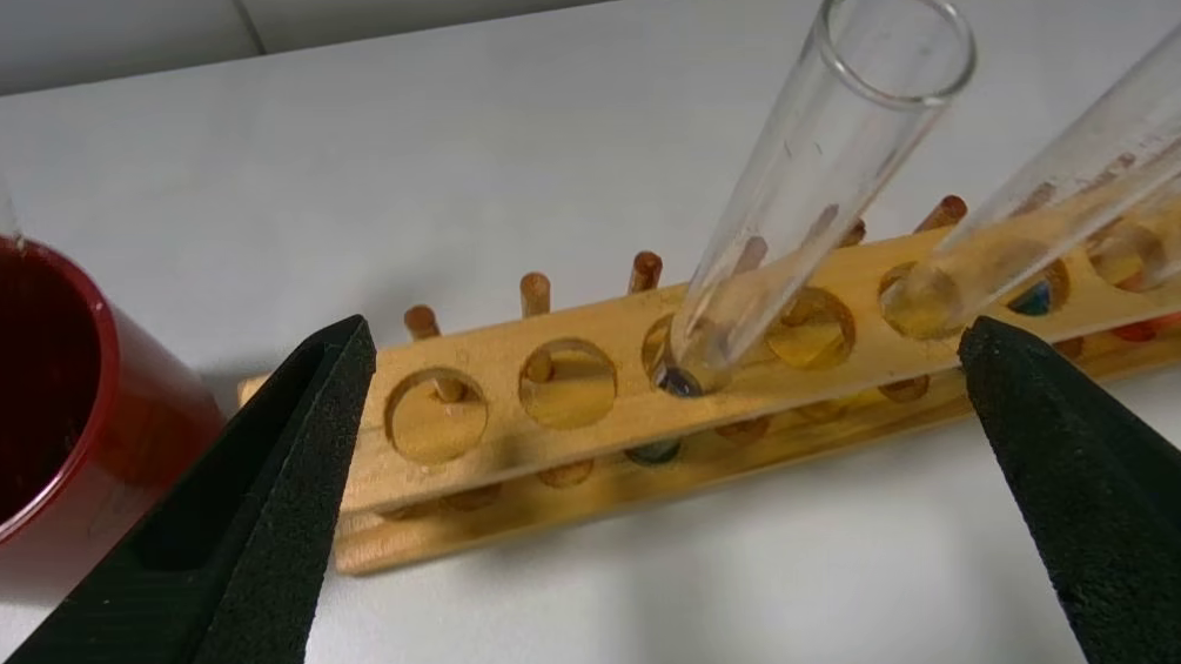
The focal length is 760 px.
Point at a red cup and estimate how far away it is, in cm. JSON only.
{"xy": [41, 421], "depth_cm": 23.1}
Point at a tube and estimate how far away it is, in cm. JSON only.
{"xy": [834, 156], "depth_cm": 9.7}
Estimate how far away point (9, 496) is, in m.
0.224
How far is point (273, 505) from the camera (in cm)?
8.2
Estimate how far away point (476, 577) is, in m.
0.238
